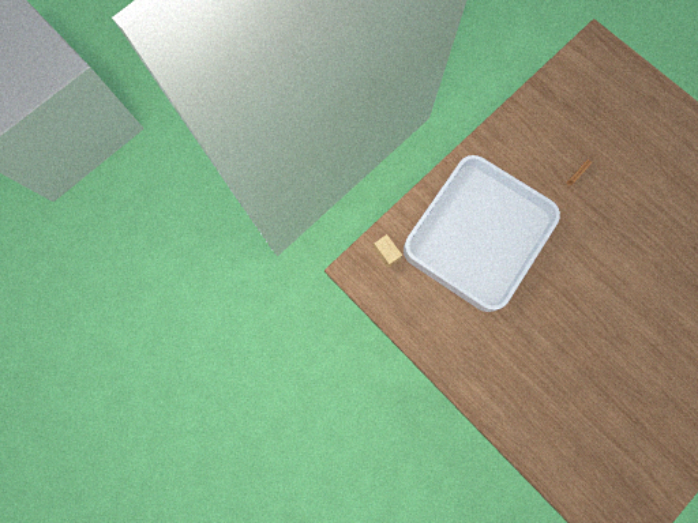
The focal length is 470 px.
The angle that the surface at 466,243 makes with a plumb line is 90°.
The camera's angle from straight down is 12°.
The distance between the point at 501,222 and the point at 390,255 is 25.3 centimetres.
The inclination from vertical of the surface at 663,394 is 90°.
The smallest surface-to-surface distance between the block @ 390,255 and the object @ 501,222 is 1.1 centimetres.
